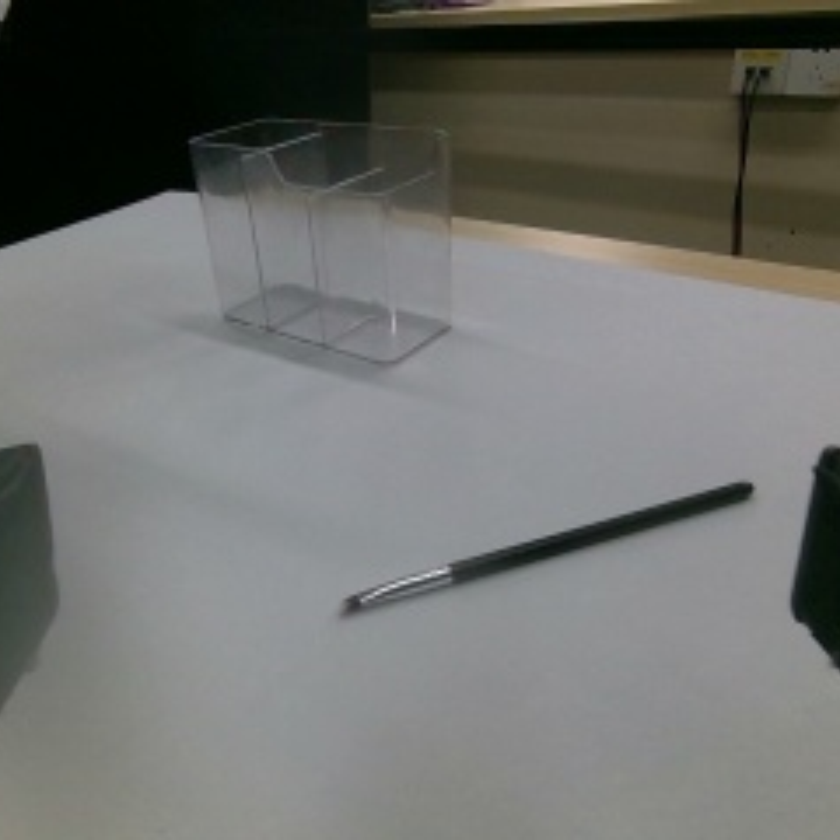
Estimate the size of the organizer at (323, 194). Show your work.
True size ≈ 11.9 cm
Edges: (320, 124), (320, 344)
Size in pixels = 344 - 124 = 220 px
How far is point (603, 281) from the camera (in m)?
0.442
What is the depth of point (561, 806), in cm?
17.7
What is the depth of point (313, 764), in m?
0.193
